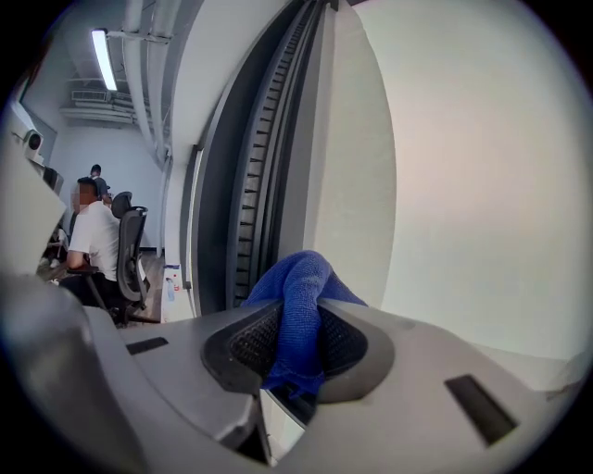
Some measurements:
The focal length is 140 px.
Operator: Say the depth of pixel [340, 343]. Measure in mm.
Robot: I'd estimate 67 millimetres.
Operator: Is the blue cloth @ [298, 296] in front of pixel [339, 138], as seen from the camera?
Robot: Yep
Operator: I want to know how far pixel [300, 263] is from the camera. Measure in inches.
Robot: Looks like 4.2 inches.
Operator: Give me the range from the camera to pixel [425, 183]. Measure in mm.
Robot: 87 millimetres, roughly.
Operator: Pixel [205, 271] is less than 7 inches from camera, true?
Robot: Yep
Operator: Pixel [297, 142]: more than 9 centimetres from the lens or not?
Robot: Yep
